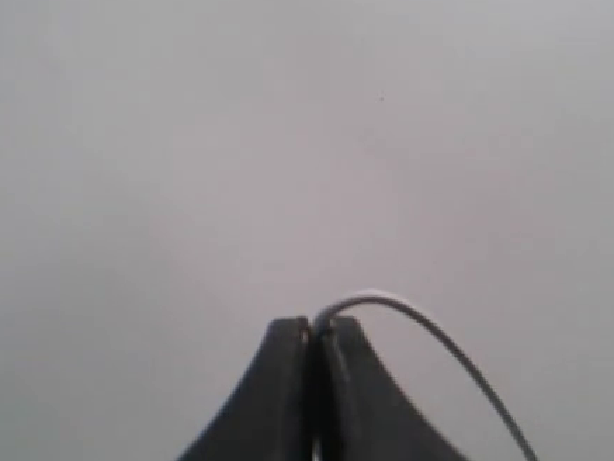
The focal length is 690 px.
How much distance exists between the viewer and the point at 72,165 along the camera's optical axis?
22.10 inches

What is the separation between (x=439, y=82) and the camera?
2.289 ft

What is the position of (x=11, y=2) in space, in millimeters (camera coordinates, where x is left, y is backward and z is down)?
(231, -534, -179)

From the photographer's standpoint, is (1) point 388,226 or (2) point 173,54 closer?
(2) point 173,54

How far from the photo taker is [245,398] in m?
0.091

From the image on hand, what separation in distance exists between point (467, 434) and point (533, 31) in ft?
1.434

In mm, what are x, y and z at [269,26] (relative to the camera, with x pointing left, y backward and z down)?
(35, -619, -186)

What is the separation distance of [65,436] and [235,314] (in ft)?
0.550

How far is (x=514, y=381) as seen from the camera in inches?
30.56

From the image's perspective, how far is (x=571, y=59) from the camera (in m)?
0.765

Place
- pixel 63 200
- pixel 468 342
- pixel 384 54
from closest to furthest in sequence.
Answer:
pixel 63 200 → pixel 384 54 → pixel 468 342

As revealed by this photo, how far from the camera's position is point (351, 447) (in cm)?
7.9

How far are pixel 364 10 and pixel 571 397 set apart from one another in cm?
49.7

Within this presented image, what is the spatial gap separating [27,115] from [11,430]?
0.811 ft

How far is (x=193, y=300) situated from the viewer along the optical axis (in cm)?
61.1

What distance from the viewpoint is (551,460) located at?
0.808 metres

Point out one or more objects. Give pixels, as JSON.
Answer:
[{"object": "cable", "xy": [500, 408]}]

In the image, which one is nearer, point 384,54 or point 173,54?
point 173,54
